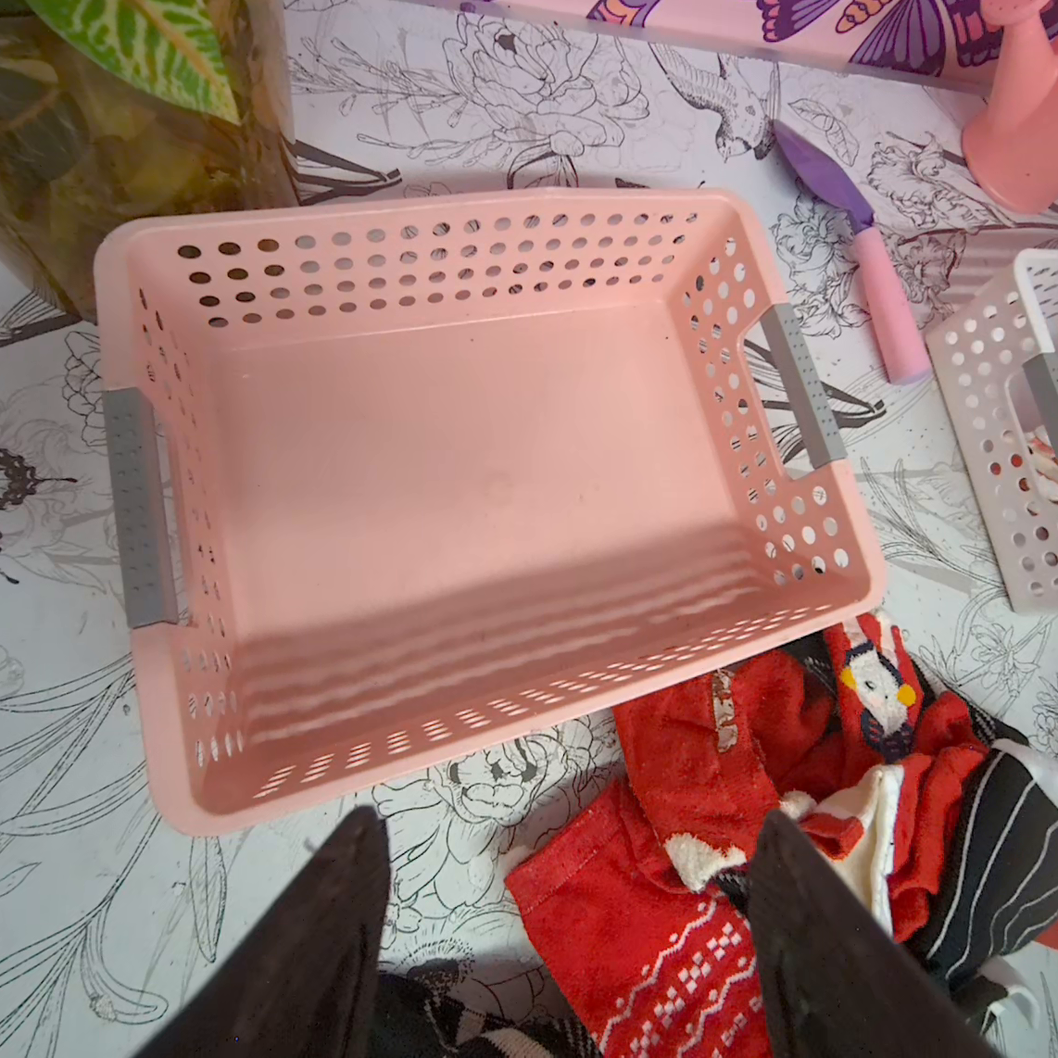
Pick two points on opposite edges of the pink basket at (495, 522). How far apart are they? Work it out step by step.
Physical size ≈ 29.3 cm
Edges: (118, 535), (836, 434)
Size in pixels = √((836 − 118)² + (535 − 434)²) = 725 px
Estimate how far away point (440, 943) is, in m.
0.271
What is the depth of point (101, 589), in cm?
27.2
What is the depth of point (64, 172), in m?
0.216
